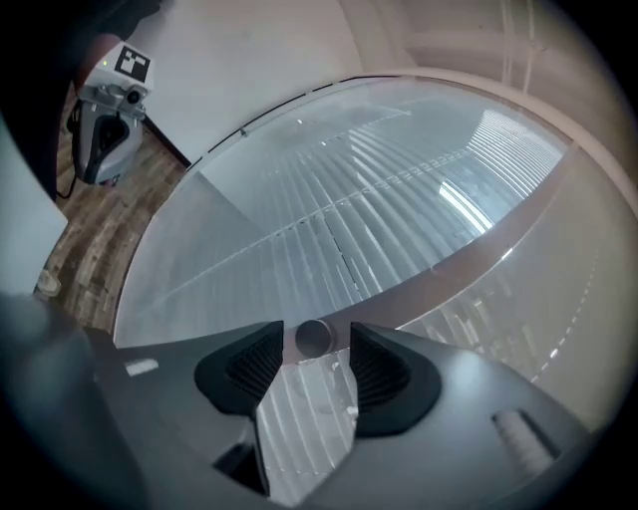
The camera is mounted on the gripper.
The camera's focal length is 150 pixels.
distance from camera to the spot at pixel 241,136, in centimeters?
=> Close to 72.7 centimeters.
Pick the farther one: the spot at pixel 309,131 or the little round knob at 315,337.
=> The spot at pixel 309,131 lies farther out.
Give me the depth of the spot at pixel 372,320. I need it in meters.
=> It's about 0.113 meters away.
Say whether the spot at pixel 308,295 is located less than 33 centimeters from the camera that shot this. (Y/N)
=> Y
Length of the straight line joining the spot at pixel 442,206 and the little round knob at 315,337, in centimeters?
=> Roughly 20.9 centimeters.
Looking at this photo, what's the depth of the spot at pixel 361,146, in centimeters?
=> Somewhere near 28.5 centimeters.
